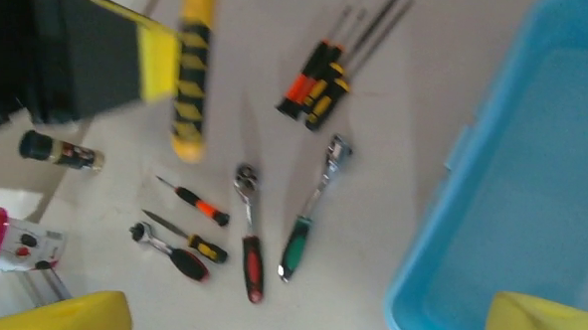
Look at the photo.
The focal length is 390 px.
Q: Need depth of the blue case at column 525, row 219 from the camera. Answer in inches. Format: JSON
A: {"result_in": 11.7}
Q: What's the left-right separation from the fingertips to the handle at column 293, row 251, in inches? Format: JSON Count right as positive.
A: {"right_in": -0.5}
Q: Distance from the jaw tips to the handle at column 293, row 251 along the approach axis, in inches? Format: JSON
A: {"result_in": 9.2}
